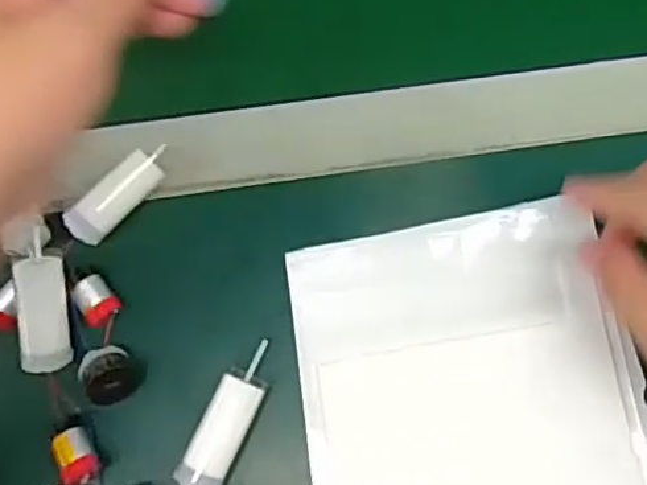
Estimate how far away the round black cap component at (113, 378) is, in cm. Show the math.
Edge pixels: (77, 375), (142, 376)
Physical size: about 2.9 cm
Size in pixels = sqrt((142 - 77)^2 + (376 - 375)^2) = 65 px
Focal length: about 760 px
Depth = focal length * physical size / size in pixels = 760 * 2.9 / 65 = 33.9 cm
